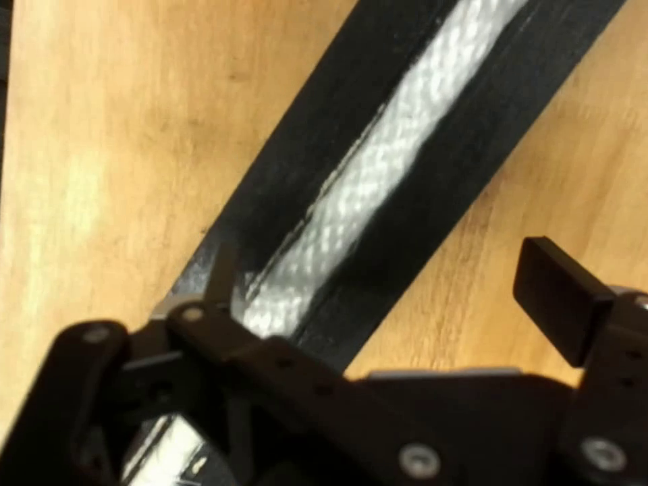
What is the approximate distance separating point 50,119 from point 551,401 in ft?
0.76

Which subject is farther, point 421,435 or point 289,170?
point 289,170

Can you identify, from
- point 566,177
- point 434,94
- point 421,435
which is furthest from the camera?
point 566,177

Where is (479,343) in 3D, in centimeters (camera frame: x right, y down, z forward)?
(7.3, 4.7, 23.5)

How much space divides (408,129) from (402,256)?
0.129 ft

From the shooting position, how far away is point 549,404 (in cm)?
8.7

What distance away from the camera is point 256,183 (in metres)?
0.16

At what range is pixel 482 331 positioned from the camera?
233mm

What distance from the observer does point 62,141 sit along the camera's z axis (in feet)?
0.74

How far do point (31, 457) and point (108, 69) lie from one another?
193 millimetres

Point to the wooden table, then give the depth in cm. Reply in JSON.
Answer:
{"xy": [98, 169], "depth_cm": 22.7}

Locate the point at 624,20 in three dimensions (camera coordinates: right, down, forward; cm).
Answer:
(12.1, -9.0, 20.4)

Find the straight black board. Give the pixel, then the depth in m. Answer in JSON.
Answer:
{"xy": [442, 182], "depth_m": 0.155}

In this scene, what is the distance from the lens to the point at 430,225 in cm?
15.8

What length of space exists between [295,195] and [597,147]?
0.14 meters

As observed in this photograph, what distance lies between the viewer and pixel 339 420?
0.243 ft

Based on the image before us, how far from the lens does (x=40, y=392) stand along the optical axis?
0.08 metres

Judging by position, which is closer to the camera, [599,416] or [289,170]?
[599,416]

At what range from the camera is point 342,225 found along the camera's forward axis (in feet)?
0.52

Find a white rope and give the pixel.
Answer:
(374, 169)
